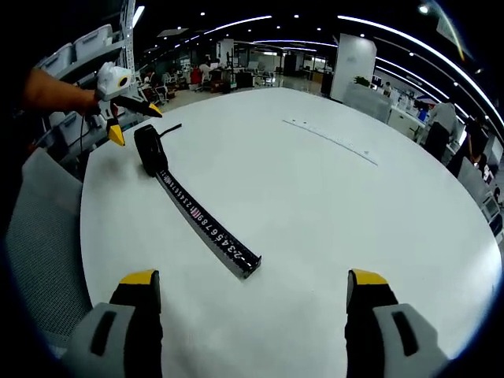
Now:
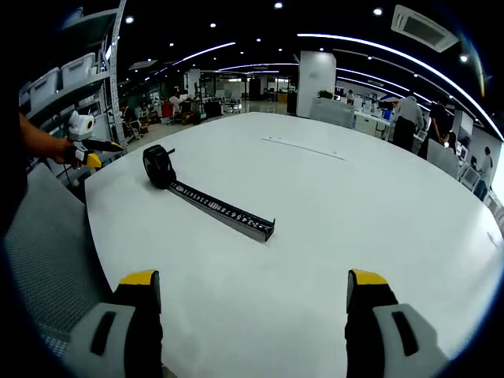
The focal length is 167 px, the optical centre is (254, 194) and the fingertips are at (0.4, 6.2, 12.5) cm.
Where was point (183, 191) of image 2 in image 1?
[170, 184]
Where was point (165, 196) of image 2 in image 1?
[153, 186]
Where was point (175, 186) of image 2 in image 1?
[164, 175]
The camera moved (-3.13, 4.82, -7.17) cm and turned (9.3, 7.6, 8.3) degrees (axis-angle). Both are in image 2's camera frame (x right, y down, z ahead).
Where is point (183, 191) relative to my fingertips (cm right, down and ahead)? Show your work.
Match in image 1: (170, 184)
Lens distortion: too large to triangulate
Depth by eye ≈ 29.6 cm
Right of the camera ≈ -13.4 cm
Down from the camera ≈ -0.6 cm
Offset = (right, down, depth) - fingertips = (-13.4, -0.6, 29.6) - (0.4, 6.2, 12.5) = (-13.8, -6.8, 17.1) cm
Between the fingers? no
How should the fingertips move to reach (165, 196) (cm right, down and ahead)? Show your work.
Match in image 1: (153, 186)
Lens distortion: too large to triangulate
Depth by eye ≈ 29.9 cm
Right of the camera ≈ -17.6 cm
Down from the camera ≈ 0.3 cm
Offset = (right, down, depth) - fingertips = (-17.6, 0.3, 29.9) - (0.4, 6.2, 12.5) = (-18.0, -5.9, 17.4) cm
Between the fingers? no
